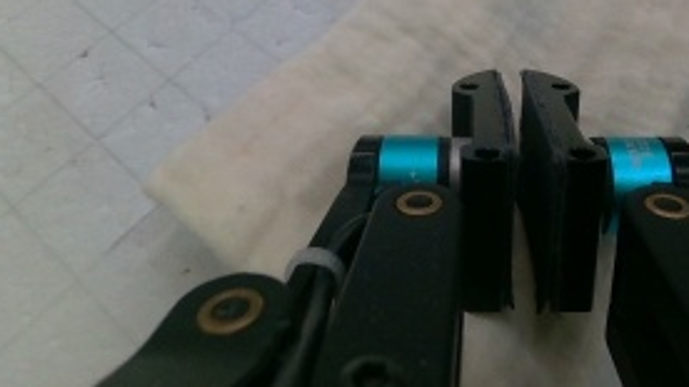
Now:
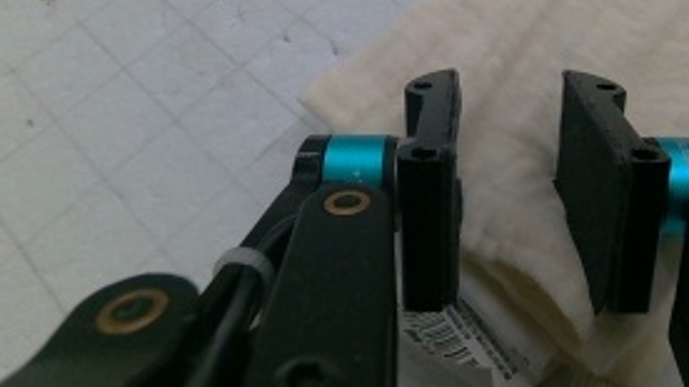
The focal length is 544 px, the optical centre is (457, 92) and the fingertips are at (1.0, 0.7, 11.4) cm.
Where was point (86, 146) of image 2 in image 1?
out of view
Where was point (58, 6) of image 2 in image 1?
out of view
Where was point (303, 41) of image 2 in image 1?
[171, 107]
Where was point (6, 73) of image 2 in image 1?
out of view
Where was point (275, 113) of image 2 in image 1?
[133, 196]
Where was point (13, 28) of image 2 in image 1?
out of view
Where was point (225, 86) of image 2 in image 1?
[77, 163]
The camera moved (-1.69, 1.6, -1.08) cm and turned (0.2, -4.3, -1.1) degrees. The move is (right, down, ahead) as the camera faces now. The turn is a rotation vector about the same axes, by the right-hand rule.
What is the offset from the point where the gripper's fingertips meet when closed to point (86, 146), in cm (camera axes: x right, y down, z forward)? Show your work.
Same point in image 1: out of view, so can't triangulate
Estimated depth ~ 12.7 cm
Right of the camera = (x - centre x) * depth / focal length = (86 - 457) * 12.7 / 544 = -8.7 cm
Down from the camera = (y - centre y) * depth / focal length = (146 - 92) * 12.7 / 544 = 1.3 cm
From the fingertips = (right, down, depth) - fingertips = (-8.7, 1.3, 12.7) - (1.0, 0.7, 11.4) = (-9.7, 0.6, 1.3) cm
Between the fingers? no
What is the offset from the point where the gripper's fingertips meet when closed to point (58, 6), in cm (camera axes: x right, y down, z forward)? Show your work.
Same point in image 1: out of view, so can't triangulate
Estimated depth ~ 15.2 cm
Right of the camera ~ -11.3 cm
Down from the camera ~ -2.4 cm
From the fingertips = (right, down, depth) - fingertips = (-11.3, -2.4, 15.2) - (1.0, 0.7, 11.4) = (-12.3, -3.1, 3.8) cm
Between the fingers? no
